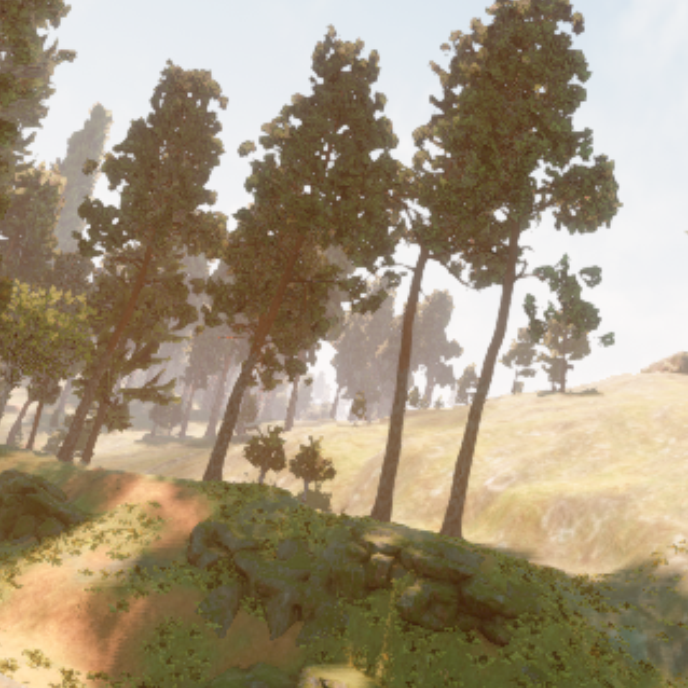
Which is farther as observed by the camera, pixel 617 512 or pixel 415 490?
pixel 415 490

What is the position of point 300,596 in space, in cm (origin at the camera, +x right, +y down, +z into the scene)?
(-162, 1034, 3132)

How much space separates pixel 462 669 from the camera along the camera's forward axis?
27972mm

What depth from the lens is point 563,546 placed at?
39397mm

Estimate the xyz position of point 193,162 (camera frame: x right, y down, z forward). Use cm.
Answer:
(-1160, -1436, 5344)

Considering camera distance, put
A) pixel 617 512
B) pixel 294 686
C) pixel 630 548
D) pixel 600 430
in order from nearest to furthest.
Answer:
pixel 294 686
pixel 630 548
pixel 617 512
pixel 600 430

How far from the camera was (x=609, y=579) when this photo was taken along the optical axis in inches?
1372

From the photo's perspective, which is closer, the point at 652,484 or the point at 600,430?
the point at 652,484

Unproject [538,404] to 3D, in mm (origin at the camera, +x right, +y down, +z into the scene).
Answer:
(19307, 5583, 67988)

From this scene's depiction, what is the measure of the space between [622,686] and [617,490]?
51.0 feet

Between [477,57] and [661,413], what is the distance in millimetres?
31812

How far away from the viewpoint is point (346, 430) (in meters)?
66.2

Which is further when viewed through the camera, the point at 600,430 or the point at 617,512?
the point at 600,430

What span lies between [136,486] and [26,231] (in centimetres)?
5427

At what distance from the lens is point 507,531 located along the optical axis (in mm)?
41833

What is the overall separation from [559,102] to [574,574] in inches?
1022

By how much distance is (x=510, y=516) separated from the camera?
42.9 meters

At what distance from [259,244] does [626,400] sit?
36710 mm

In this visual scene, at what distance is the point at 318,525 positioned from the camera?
35.3m

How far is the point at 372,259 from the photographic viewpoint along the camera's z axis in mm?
46452

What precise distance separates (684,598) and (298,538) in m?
17.6

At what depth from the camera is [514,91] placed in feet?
146

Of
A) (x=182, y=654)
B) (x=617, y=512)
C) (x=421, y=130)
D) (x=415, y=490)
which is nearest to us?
(x=182, y=654)
